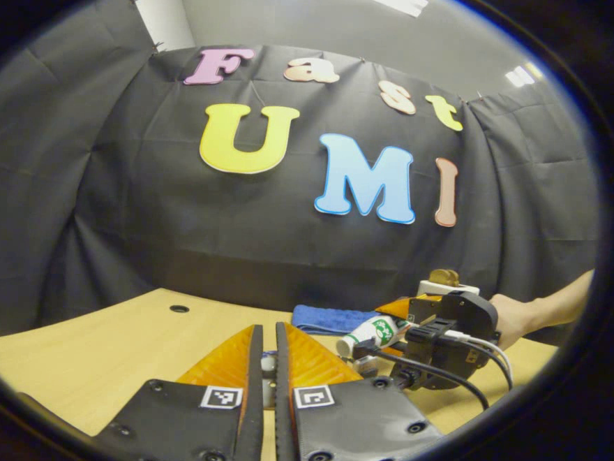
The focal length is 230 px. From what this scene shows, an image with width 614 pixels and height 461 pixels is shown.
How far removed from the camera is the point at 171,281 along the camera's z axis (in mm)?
661

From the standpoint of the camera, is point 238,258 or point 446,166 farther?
point 446,166

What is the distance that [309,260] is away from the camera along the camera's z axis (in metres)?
0.717

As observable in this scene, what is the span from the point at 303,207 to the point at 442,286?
56.9 cm

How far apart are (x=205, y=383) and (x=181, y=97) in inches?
42.26

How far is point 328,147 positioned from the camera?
76.8 centimetres

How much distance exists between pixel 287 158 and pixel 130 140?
24.69 inches

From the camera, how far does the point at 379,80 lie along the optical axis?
86.8 cm

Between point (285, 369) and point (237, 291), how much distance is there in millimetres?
676

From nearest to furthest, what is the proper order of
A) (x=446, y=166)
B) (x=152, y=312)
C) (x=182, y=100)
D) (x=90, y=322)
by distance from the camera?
1. (x=90, y=322)
2. (x=152, y=312)
3. (x=182, y=100)
4. (x=446, y=166)

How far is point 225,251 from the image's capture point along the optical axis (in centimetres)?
67.7

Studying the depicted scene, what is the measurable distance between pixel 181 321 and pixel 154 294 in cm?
22.8

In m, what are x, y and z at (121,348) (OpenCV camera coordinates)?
(-0.323, 0.255, 0.246)

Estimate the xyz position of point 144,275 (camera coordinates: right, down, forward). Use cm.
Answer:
(-57.6, 19.3, 63.4)

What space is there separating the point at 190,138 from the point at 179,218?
0.346m

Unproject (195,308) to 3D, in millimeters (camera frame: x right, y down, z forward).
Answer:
(-329, 274, 576)

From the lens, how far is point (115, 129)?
0.562m

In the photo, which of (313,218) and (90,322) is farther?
(313,218)

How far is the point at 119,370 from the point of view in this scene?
18.5 centimetres

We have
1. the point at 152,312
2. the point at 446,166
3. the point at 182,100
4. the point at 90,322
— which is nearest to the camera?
the point at 90,322

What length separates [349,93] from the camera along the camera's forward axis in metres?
0.825

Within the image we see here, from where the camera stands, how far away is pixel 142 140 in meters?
0.609

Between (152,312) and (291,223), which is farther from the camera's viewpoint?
(291,223)
